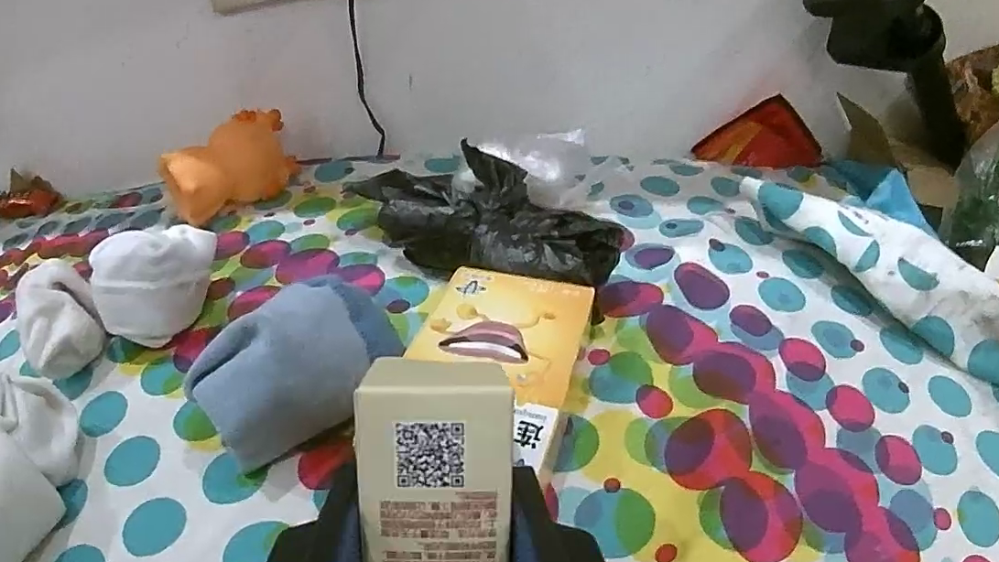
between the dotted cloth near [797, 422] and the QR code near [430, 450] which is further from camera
That's the dotted cloth.
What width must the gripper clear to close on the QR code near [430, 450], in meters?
That'd be about 0.013m.
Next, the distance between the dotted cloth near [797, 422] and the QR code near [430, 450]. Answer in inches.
Roughly 5.8in.
